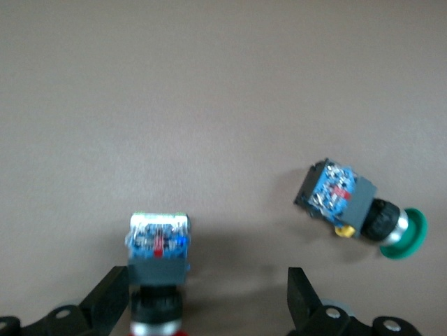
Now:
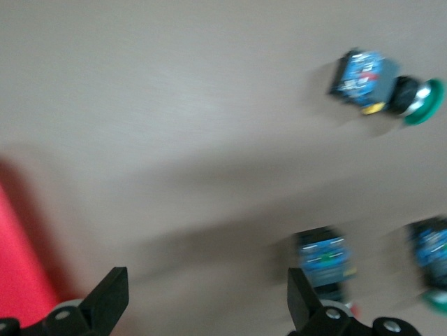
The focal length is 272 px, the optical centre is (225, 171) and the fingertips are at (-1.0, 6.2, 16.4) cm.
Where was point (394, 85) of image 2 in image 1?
[369, 208]
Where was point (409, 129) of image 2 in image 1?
[388, 262]
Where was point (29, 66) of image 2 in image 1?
out of view
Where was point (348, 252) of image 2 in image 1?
out of view
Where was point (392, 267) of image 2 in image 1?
out of view
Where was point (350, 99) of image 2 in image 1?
[320, 214]
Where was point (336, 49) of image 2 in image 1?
[308, 156]
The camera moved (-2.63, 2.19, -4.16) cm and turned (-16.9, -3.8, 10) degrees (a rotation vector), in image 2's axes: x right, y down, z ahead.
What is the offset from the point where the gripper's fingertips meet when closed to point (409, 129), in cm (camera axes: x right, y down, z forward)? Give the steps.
Same point in image 1: (388, 262)
Lens distortion: small
Without the rotation = (388, 262) rotated by (16.9, 3.8, -10) degrees = (413, 150)
Disparity in y = 150 - 129 = 21 px
Pixels from centre = 150 - 171 = -21 px
Depth = (focal length × move down - pixels from centre × move ahead) / disparity = (272 × 2.19 - (-21) × (-4.16)) / 21 = (595.68 - 87.36) / 21 = 508.32 / 21 = 24.2 cm
Right of the camera ≈ 16.6 cm
Down from the camera ≈ -3.8 cm
From the fingertips = (right, down, depth) - fingertips = (16.6, -3.8, 24.2) - (-1.0, 6.2, 16.4) = (17.6, -10.0, 7.8) cm
Between the fingers? no
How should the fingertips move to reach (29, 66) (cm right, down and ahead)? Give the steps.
Same point in image 1: out of view, so can't triangulate
Depth by eye ≈ 21.3 cm
Right of the camera ≈ -15.6 cm
Down from the camera ≈ -8.3 cm
From the fingertips = (right, down, depth) - fingertips = (-15.6, -8.3, 21.3) - (-1.0, 6.2, 16.4) = (-14.6, -14.5, 4.9) cm
Between the fingers? no
